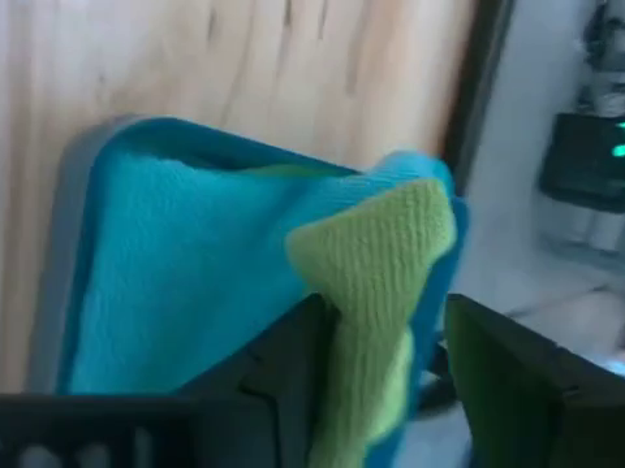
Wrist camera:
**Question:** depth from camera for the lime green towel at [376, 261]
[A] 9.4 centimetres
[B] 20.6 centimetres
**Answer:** [A] 9.4 centimetres

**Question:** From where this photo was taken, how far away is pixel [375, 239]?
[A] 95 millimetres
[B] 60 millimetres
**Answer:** [A] 95 millimetres

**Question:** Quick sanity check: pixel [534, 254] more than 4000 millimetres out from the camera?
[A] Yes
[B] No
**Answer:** [B] No

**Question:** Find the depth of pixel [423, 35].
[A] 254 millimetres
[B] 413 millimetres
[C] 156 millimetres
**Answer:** [A] 254 millimetres

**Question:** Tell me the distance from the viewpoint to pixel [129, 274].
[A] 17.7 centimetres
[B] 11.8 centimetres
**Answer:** [B] 11.8 centimetres

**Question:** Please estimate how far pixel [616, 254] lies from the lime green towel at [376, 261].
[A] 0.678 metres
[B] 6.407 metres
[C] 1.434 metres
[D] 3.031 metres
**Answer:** [D] 3.031 metres

